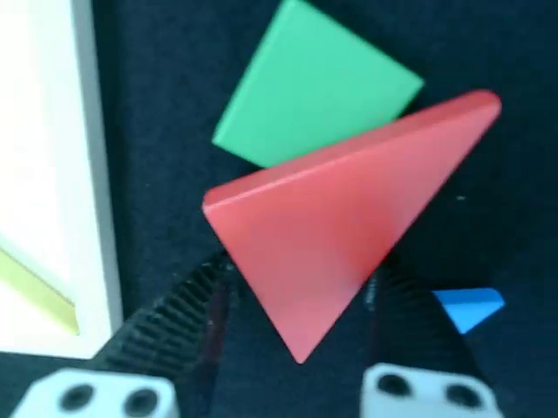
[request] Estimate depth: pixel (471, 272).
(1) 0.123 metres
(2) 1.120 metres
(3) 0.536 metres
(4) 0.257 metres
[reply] (1)
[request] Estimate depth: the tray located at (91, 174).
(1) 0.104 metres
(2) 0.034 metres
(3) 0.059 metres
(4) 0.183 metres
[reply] (1)
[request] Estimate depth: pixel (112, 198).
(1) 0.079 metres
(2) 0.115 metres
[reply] (2)
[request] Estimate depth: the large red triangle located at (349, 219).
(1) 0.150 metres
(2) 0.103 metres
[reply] (2)
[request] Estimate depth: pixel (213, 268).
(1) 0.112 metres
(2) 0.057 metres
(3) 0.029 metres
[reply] (1)
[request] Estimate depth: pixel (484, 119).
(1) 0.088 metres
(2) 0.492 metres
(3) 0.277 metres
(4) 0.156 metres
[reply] (1)
